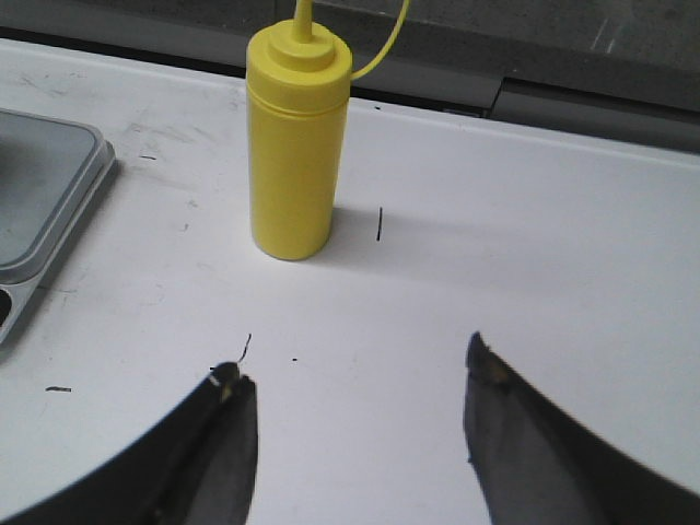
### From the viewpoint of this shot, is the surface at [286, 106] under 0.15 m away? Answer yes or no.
No.

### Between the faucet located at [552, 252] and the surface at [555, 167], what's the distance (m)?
Not visible.

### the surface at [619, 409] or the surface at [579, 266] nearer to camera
surface at [619, 409]

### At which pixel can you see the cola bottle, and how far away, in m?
Not in the image.

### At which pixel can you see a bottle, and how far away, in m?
[296, 148], 0.321 m

